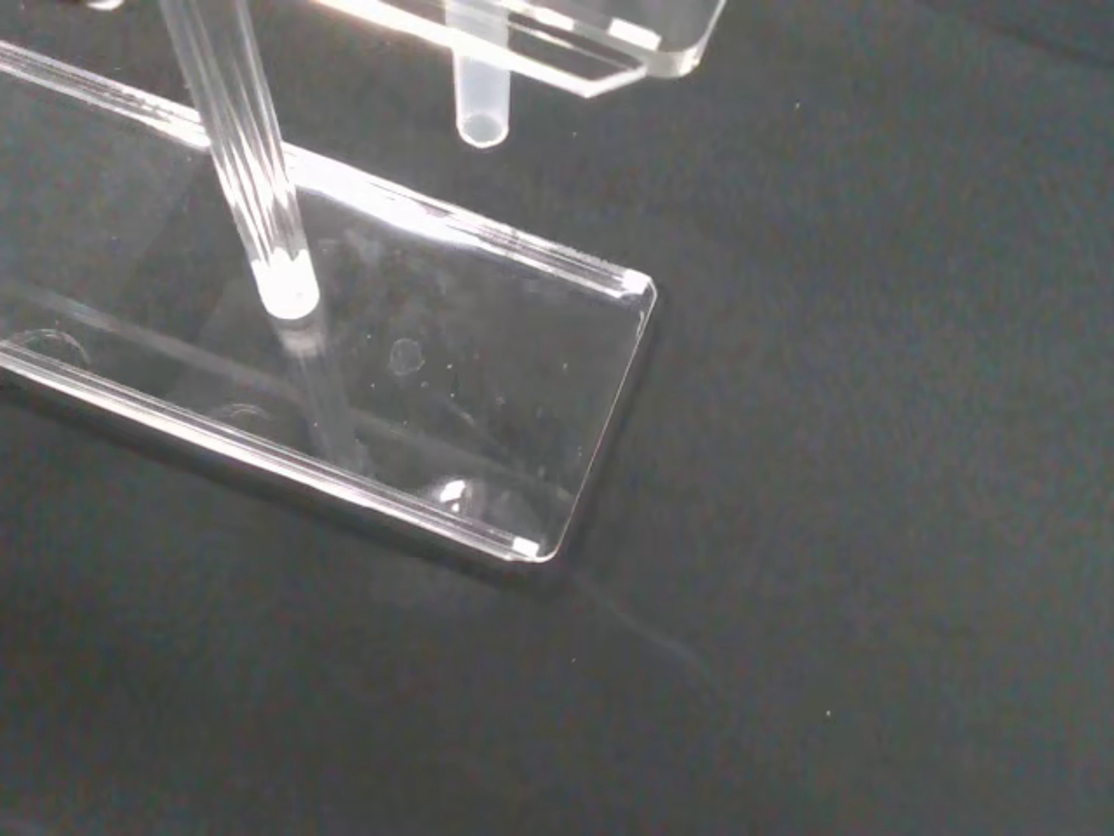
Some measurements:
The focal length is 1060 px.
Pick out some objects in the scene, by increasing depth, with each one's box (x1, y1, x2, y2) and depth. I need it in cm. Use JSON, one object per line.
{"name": "clear plastic rod", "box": [446, 0, 510, 148], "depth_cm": 19.8}
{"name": "clear acrylic tray", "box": [0, 42, 656, 563], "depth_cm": 31.2}

